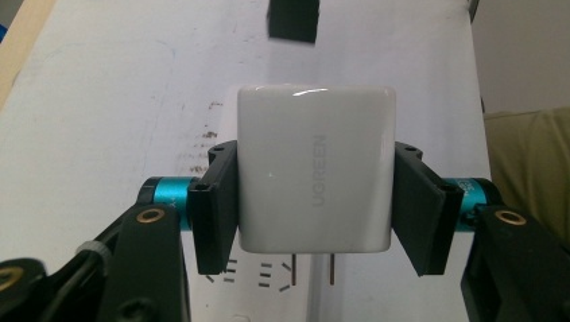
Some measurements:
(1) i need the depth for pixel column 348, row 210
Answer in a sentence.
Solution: The z-distance from the camera to pixel column 348, row 210 is 3.7 inches.
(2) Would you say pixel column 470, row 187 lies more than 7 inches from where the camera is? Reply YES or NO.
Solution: NO
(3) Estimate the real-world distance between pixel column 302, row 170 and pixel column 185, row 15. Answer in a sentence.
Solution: Pixel column 302, row 170 and pixel column 185, row 15 sit about 12.8 inches from each other.
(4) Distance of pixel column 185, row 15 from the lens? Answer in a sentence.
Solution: The camera is separated from pixel column 185, row 15 by 13.4 inches.
